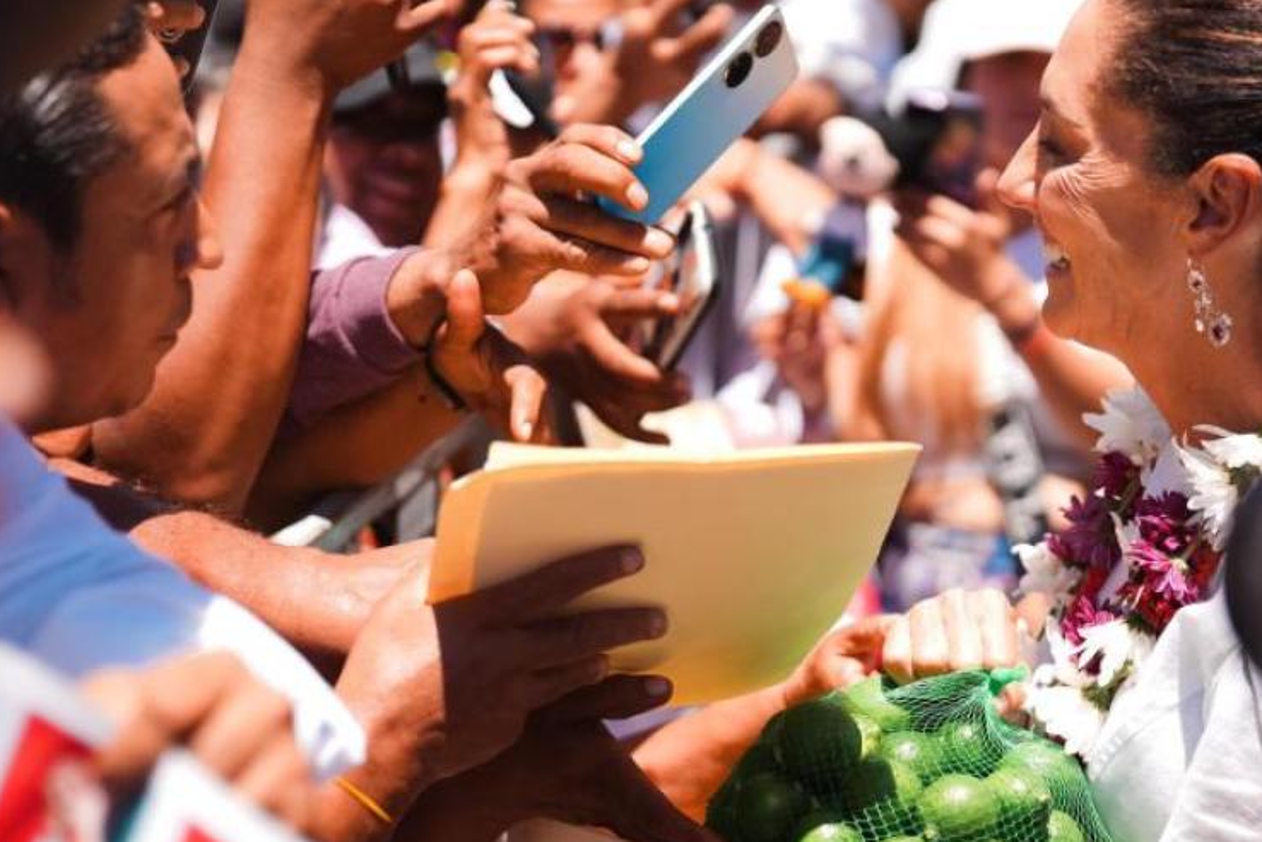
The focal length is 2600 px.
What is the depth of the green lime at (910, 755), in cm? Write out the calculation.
Edge pixels: (884, 735), (942, 774)
Physical span ≈ 6.5 cm
Apparent span = √((942 − 884)² + (774 − 735)²) = 70 px
Distance from the camera = focal length × physical span / apparent span = 2600 × 6.5 / 70 = 241.4 cm
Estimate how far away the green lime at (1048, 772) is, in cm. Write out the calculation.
Edge pixels: (1016, 744), (1087, 796)
Physical span ≈ 8.3 cm
Apparent span = √((1087 − 1016)² + (796 − 744)²) = 88 px
Distance from the camera = focal length × physical span / apparent span = 2600 × 8.3 / 88 = 245.2 cm
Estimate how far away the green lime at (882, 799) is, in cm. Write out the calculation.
Edge pixels: (875, 756), (875, 841)
Physical span ≈ 7.9 cm
Apparent span = 841 − 756 = 85 px
Distance from the camera = focal length × physical span / apparent span = 2600 × 7.9 / 85 = 241.6 cm
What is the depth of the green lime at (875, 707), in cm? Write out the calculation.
Edge pixels: (860, 680), (892, 731)
Physical span ≈ 5.8 cm
Apparent span = √((892 − 860)² + (731 − 680)²) = 60 px
Distance from the camera = focal length × physical span / apparent span = 2600 × 5.8 / 60 = 251.3 cm
